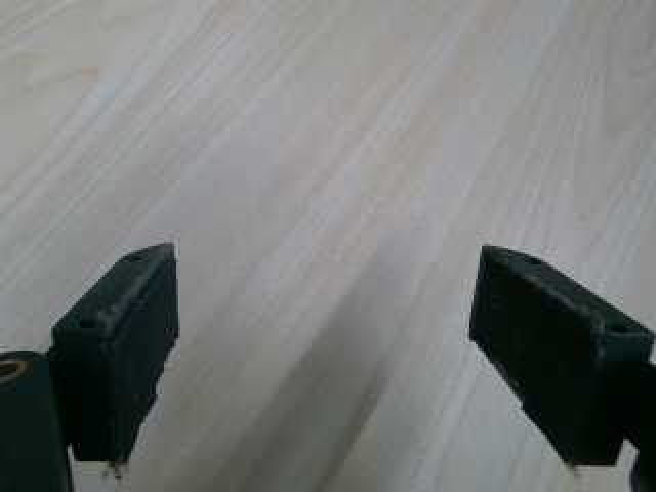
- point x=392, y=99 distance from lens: 168 mm
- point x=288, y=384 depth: 124 mm
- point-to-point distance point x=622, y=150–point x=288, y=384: 157 mm
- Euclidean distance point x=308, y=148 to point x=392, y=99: 40 mm
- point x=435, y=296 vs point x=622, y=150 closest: point x=435, y=296
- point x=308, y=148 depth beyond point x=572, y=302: 78 mm
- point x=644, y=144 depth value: 186 mm
